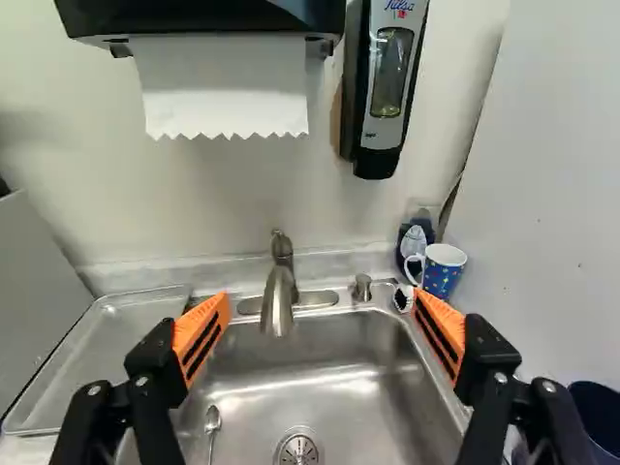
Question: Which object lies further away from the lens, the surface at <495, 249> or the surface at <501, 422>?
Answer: The surface at <495, 249>

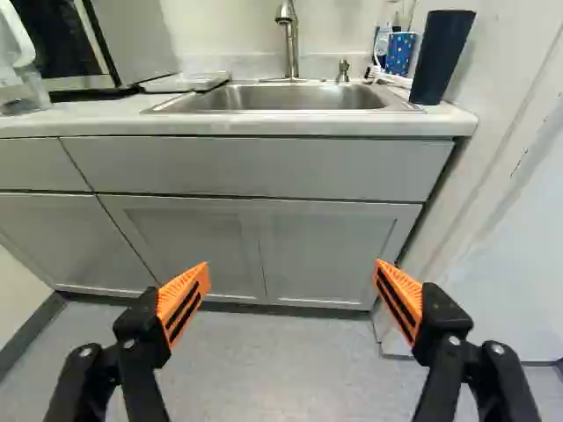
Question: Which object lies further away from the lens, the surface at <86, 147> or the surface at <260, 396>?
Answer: The surface at <260, 396>

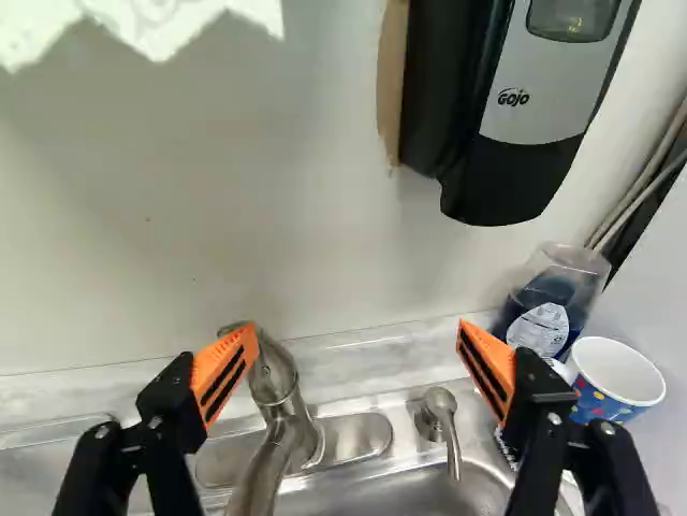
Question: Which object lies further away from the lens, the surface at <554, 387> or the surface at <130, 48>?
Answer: The surface at <130, 48>

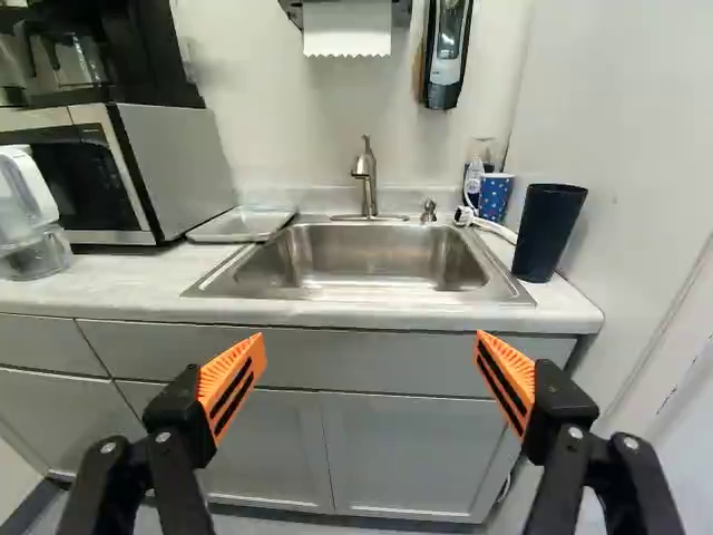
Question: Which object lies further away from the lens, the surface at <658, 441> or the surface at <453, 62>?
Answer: The surface at <453, 62>

